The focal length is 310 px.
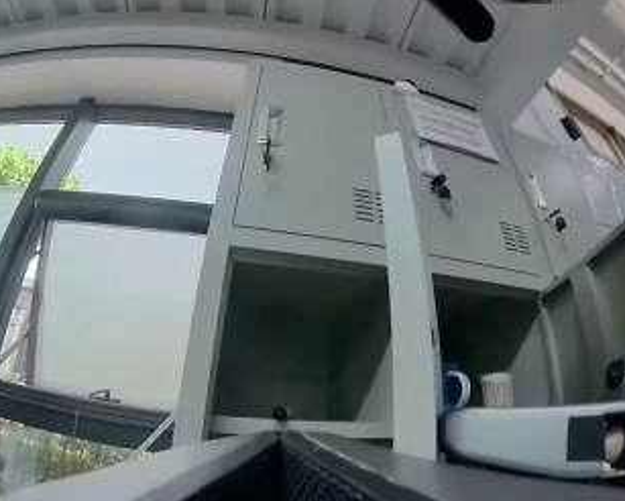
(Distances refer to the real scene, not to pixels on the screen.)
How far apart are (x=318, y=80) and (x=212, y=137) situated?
1.128 metres

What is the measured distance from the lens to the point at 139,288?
1.131 meters

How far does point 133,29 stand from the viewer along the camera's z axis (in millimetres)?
1212

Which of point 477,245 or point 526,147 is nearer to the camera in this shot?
point 477,245

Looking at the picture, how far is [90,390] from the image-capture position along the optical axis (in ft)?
3.027

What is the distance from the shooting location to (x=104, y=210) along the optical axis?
3.790 ft

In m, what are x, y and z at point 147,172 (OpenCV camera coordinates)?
(-0.803, -0.404, 1.380)

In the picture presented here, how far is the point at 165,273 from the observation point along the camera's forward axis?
3.876 feet

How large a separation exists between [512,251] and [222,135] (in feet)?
4.945

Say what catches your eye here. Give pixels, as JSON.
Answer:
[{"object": "open door", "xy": [406, 277]}]

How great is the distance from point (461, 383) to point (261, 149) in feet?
1.560

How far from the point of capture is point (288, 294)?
47.9 centimetres

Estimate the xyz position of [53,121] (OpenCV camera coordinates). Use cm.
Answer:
(-145.9, -79.5, 137.1)

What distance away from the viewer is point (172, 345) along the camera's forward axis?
106.4 cm

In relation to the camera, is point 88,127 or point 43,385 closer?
point 43,385

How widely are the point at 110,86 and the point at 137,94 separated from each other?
0.154 metres

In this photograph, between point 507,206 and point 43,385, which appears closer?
point 507,206

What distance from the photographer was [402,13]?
142.4 centimetres
